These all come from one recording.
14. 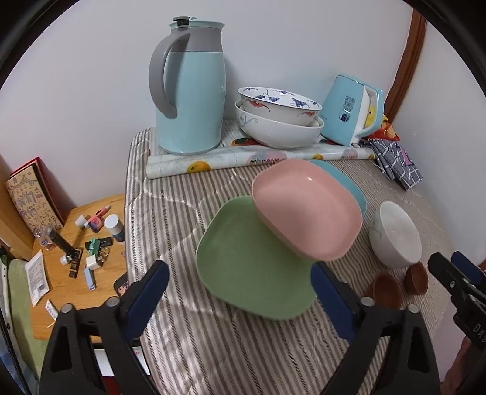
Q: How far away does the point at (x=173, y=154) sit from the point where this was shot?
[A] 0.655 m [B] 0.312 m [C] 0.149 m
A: B
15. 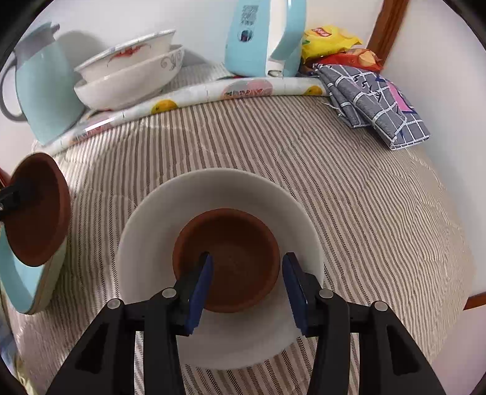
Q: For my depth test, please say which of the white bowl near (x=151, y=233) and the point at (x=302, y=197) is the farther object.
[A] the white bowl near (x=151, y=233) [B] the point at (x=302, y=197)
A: B
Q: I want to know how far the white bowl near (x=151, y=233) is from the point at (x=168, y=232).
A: 0.014 m
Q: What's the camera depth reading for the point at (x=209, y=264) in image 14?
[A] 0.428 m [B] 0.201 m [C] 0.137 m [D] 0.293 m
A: B
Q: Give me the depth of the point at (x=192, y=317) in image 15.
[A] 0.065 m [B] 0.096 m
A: A
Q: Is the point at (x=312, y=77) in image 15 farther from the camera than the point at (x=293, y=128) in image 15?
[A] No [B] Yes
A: B
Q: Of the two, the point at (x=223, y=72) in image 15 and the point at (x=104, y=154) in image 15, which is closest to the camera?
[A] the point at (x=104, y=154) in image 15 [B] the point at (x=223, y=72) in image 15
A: A
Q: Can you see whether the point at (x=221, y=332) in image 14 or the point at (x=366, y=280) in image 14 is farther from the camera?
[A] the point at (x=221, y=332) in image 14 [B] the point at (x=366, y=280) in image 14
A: B
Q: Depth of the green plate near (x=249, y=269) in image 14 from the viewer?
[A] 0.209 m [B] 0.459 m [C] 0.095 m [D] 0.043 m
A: A
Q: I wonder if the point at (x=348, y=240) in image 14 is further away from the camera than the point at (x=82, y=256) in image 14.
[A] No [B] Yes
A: A
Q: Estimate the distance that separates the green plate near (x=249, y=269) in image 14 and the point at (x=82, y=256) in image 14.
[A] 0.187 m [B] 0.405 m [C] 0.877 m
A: B
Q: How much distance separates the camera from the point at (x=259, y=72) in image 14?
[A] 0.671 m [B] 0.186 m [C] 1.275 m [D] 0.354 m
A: D
